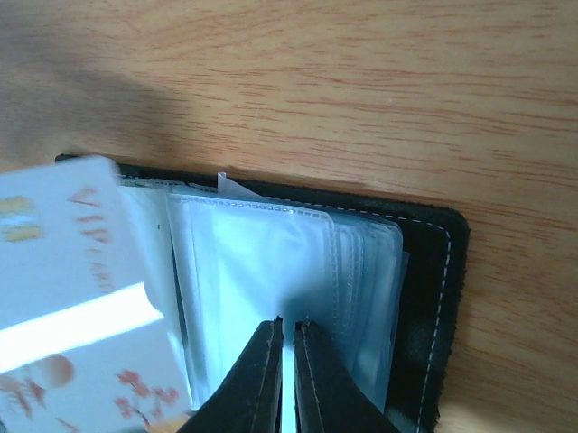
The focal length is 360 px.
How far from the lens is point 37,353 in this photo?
9.1cm

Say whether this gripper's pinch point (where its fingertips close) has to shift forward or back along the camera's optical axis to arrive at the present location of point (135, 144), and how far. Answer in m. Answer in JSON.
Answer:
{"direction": "forward", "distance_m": 0.027}

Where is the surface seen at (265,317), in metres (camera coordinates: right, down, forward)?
(-0.006, 0.028, 0.096)

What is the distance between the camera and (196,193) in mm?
99

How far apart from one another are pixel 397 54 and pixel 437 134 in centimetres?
1.8

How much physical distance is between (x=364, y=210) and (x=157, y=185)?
2.64 inches

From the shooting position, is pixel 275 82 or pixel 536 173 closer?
pixel 536 173

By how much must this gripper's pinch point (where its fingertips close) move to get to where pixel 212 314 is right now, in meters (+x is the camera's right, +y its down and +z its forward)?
(-0.023, -0.004, 0.011)

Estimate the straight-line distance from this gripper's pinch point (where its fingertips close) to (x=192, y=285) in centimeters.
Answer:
3.4

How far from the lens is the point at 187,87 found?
0.338 ft

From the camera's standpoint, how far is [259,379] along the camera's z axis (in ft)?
0.210

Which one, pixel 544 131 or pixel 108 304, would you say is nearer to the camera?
pixel 544 131

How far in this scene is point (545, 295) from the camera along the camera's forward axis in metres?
0.070

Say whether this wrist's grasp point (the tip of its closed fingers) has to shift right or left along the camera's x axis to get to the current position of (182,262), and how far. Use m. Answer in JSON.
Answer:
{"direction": "left", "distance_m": 0.032}

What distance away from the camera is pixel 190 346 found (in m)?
0.118

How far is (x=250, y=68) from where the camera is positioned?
90 mm

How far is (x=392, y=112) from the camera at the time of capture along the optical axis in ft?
0.246

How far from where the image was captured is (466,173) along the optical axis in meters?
0.071

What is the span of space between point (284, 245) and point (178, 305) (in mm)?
52

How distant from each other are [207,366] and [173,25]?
0.105 metres

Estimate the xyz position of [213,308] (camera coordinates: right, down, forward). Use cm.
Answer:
(-2.2, 2.8, 10.6)

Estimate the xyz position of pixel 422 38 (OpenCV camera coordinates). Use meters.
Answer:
(0.026, -0.034, 0.068)

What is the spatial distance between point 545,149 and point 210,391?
0.116m

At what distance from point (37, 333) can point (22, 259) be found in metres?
0.020

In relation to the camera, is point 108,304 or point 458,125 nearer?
point 458,125
